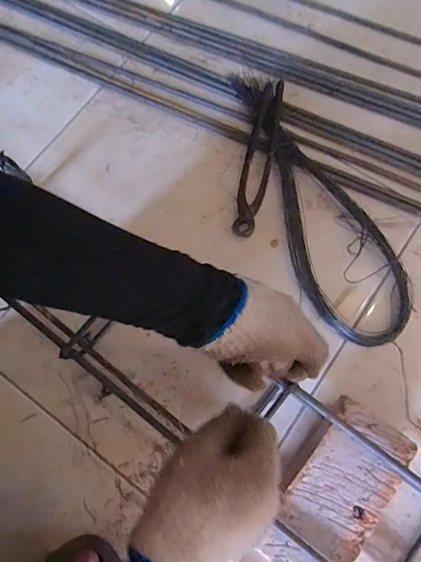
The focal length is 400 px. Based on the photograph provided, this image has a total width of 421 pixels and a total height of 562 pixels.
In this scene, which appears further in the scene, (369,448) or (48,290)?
(369,448)

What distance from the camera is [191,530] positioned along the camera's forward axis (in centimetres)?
26.5

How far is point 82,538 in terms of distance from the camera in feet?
1.465

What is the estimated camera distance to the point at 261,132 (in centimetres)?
55.5

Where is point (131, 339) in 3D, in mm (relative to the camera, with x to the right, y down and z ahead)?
(-102, 75, 510)

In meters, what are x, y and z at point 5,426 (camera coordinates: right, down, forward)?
(-0.248, 0.176, 0.478)

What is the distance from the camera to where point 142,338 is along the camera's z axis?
20.15 inches

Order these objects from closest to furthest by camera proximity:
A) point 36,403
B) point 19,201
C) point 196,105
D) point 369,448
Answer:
point 19,201
point 369,448
point 36,403
point 196,105

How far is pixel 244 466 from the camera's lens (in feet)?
0.954

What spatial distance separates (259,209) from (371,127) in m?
0.216

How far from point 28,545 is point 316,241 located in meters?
0.499

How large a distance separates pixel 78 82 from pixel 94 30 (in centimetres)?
9.5

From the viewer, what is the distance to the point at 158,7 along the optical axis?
645 mm

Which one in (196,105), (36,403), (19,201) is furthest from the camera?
(196,105)

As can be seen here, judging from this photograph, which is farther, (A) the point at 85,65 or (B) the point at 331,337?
(A) the point at 85,65

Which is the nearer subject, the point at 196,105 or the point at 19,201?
the point at 19,201

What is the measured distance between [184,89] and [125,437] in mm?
496

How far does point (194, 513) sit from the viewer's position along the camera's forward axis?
26.9 centimetres

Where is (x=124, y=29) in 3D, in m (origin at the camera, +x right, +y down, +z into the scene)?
(-0.135, -0.395, 0.621)

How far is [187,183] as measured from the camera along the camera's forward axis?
1.822 ft

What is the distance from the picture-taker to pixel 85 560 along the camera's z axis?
16.55 inches

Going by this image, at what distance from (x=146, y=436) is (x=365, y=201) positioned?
0.415m

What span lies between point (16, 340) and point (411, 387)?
1.612 ft
